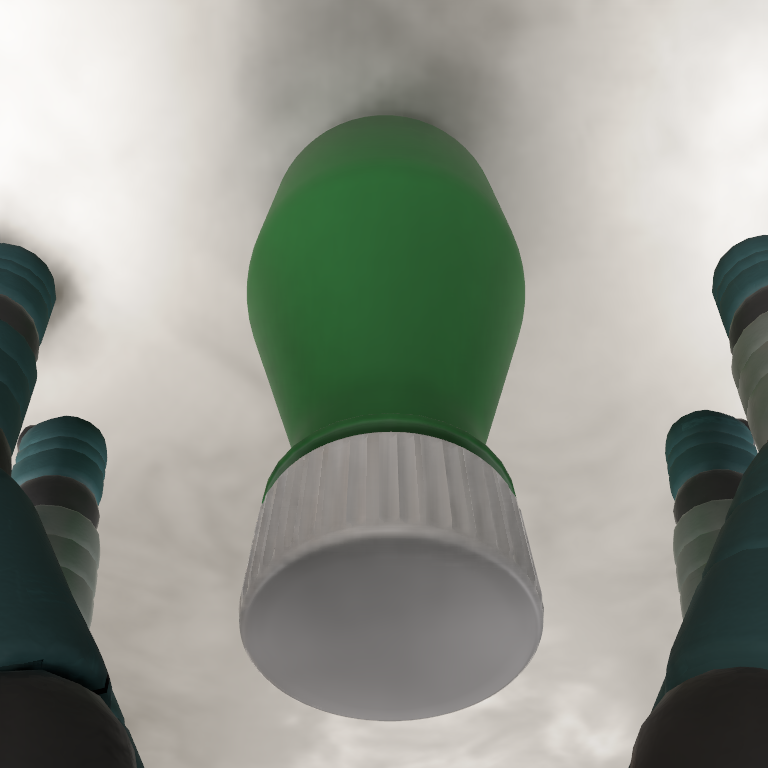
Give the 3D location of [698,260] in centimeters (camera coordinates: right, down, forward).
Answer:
(8.9, -3.5, 18.8)

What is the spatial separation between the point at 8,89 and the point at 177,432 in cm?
10.8

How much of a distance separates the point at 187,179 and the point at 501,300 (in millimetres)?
100

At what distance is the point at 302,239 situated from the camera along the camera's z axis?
11.8cm

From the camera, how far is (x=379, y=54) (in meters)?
0.158

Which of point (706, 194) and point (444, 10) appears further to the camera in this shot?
point (706, 194)

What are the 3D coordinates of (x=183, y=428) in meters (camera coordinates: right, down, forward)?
(-0.066, 0.015, 0.219)

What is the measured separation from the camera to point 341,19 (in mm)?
154

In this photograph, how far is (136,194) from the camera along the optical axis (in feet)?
0.579

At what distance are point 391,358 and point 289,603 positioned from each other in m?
0.038

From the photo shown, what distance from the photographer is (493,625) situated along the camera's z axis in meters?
0.072

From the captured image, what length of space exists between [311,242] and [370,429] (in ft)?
0.161

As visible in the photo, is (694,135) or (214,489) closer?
(694,135)

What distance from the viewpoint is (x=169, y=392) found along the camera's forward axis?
211 millimetres

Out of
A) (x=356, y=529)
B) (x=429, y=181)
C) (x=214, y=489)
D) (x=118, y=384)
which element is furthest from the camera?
(x=214, y=489)

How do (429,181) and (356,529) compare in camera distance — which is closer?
(356,529)

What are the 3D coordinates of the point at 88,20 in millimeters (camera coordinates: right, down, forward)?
(-69, -85, 154)

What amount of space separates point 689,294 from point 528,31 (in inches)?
3.45

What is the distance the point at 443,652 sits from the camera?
7.4cm

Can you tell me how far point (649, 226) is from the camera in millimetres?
182

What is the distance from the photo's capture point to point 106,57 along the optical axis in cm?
15.8

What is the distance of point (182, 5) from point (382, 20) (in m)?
0.046

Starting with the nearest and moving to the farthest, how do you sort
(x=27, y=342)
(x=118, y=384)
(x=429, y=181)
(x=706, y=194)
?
(x=27, y=342) < (x=429, y=181) < (x=706, y=194) < (x=118, y=384)
